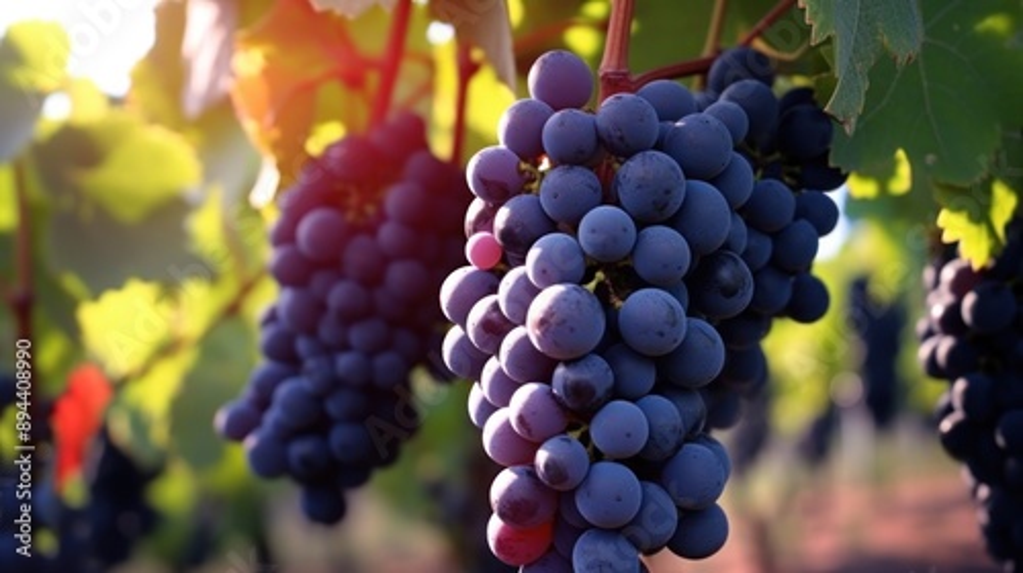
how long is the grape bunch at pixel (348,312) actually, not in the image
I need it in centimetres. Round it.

That's around 15cm.

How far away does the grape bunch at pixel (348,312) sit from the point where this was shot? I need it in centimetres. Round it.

Depth: 65cm.

